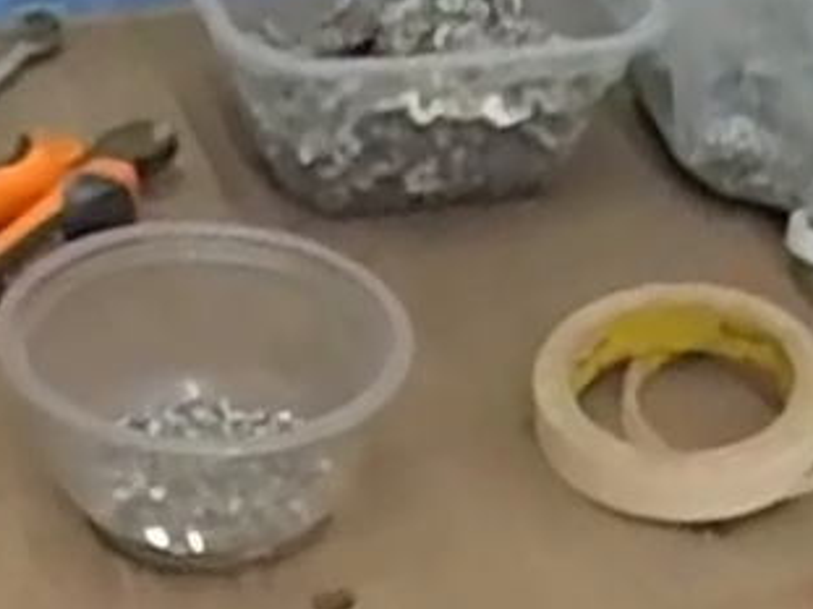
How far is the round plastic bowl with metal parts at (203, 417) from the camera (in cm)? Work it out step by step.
Edges: (0, 347), (416, 347)
Physical size ≈ 13.0 cm
Size in pixels = 416 − 0 = 416 px
Focal length ≈ 1790 px
Depth = focal length × physical size / size in pixels = 1790 × 13.0 / 416 = 55.9 cm
